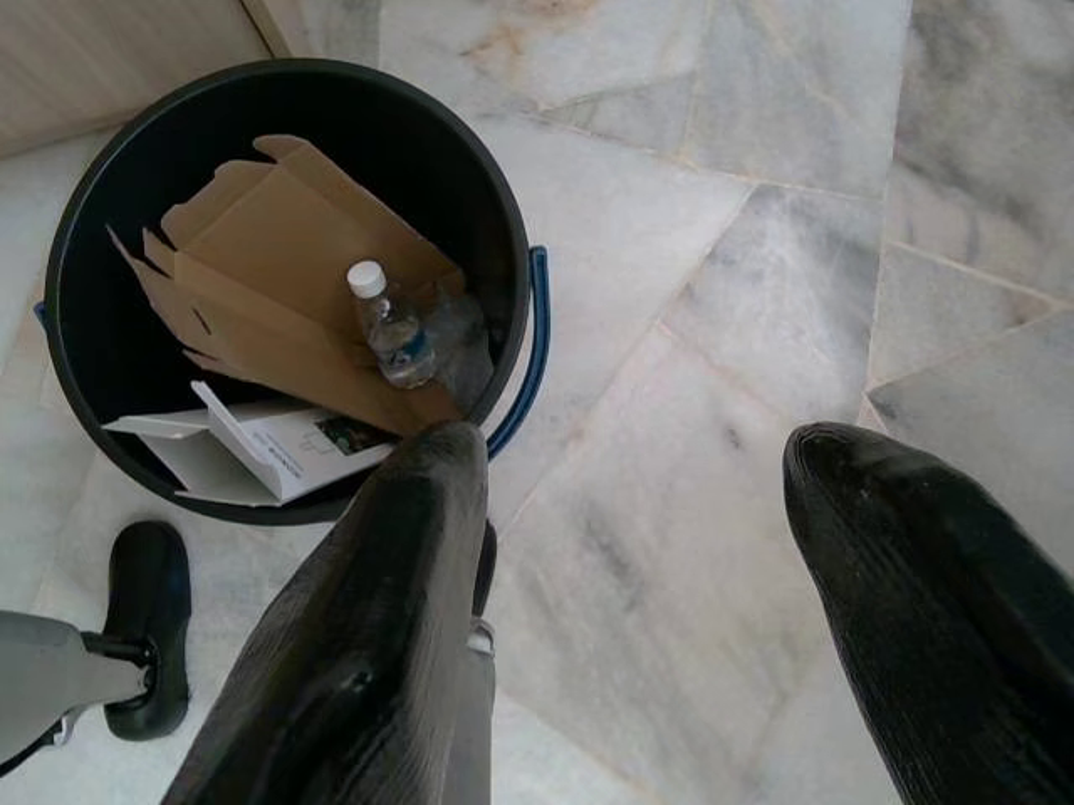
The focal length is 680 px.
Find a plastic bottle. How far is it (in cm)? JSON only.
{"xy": [390, 322], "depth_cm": 58.6}
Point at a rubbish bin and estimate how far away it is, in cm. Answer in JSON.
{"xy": [375, 121], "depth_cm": 48.8}
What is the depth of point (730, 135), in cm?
75.0
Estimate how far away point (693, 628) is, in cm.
69.7
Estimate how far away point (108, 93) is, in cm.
67.9
